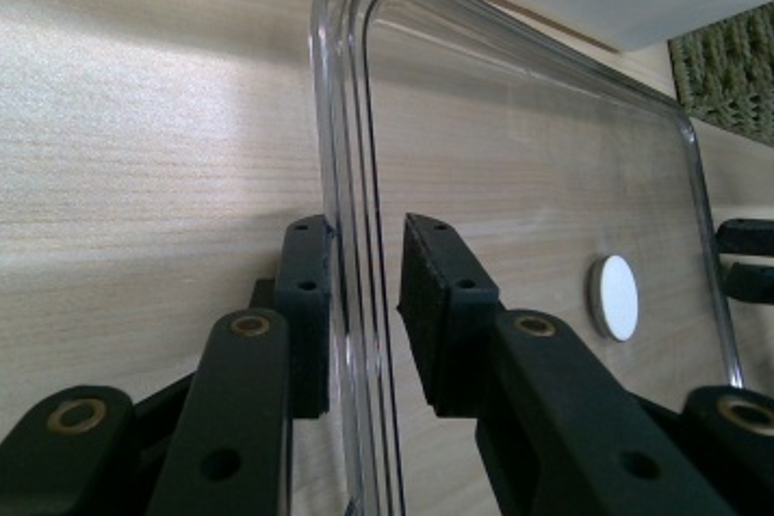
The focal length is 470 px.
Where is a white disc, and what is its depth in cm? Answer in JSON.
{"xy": [614, 293], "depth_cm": 20.2}
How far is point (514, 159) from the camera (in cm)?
17.9
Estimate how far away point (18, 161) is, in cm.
8.4
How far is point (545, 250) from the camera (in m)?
0.184
